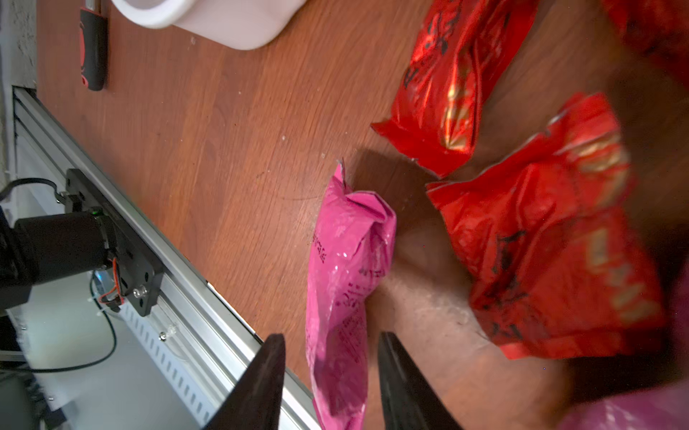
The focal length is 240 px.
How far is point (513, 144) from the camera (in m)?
0.11
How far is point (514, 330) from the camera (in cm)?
9.1
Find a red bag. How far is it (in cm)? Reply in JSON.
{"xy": [568, 296], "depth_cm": 8.3}
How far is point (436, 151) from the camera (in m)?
0.09
